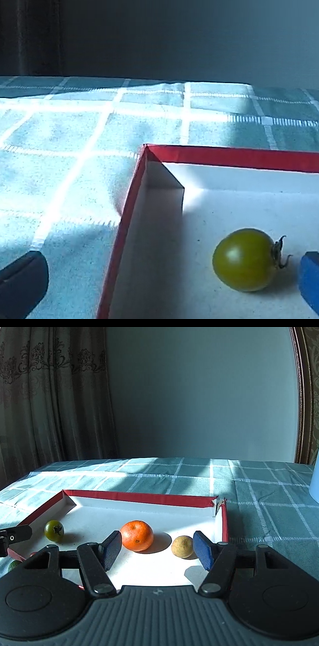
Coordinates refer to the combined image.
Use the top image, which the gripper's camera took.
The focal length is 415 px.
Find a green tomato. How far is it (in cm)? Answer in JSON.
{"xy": [245, 259], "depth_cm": 21.0}
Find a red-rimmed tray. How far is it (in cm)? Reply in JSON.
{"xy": [125, 226], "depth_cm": 23.3}
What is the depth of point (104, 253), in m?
0.25
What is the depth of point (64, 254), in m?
0.25
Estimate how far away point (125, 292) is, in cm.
21.3
